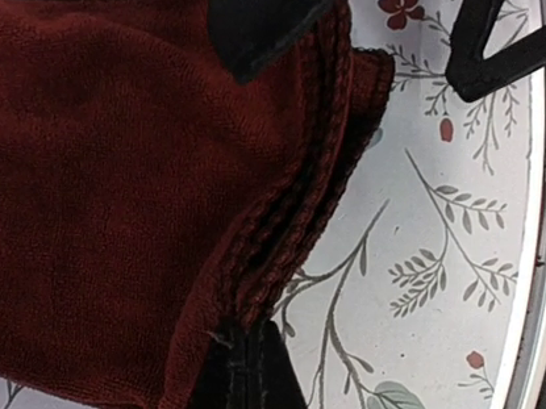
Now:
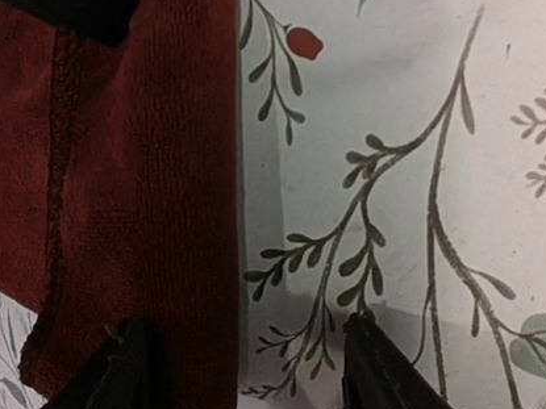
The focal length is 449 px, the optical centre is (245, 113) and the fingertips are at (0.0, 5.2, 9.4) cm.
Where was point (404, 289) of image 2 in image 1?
[303, 364]
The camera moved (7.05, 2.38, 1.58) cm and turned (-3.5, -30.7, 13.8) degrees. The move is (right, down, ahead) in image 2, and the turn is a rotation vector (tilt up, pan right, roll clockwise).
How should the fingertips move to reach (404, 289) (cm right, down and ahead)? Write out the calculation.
In image 1: (303, 364)
Lens distortion: significant, but it mostly cancels in the depth
Without the rotation = (303, 364) rotated by (3.5, 30.7, -13.8) degrees = (667, 337)
Shift in x = 667 - 404 = 263 px
Pixels from centre = 667 - 245 = 422 px
Depth = (focal length × move right - pixels from centre × move ahead) / shift = (449 × 7.05 - 422 × 1.58) / 263 = (3165.45 - 666.76) / 263 = 2498.69 / 263 = 9.5 cm
Right of the camera ≈ 3.7 cm
Down from the camera ≈ 4.1 cm
From the fingertips = (right, down, depth) - fingertips = (3.7, 4.1, 9.5) - (0.0, 5.2, 9.4) = (3.7, -1.1, 0.1) cm
Would closing now pinch that exact spot? maybe
